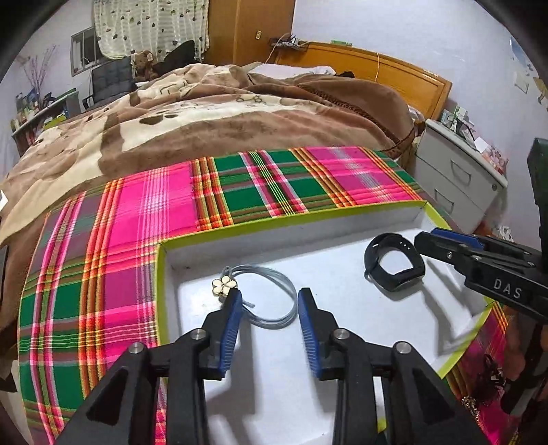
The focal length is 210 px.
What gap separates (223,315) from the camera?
0.094 meters

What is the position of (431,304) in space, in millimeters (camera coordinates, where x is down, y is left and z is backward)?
(61, -150, -149)

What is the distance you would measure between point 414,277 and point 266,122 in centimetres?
53.8

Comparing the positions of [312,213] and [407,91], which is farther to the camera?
[407,91]

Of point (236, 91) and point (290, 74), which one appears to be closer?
point (236, 91)

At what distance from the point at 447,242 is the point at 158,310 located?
0.658ft

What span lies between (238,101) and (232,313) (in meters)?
0.818

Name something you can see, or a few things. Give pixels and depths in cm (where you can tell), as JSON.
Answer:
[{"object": "desk", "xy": [113, 246], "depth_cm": 15.9}, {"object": "shallow white tray", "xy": [342, 220], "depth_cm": 17.7}, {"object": "grey cord bracelet", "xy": [274, 294]}]

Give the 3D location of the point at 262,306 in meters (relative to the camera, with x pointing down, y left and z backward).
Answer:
(0.047, 0.006, -0.142)

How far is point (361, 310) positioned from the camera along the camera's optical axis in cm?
14.4

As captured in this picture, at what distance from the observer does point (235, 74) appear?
88.8 centimetres

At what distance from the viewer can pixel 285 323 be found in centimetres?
13.5

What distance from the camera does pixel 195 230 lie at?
0.184 metres

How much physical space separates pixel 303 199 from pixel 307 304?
0.472 feet

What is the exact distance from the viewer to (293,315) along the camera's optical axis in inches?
5.46

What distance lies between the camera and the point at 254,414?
0.306 ft

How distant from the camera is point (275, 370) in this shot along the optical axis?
0.373ft

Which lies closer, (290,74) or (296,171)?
(296,171)
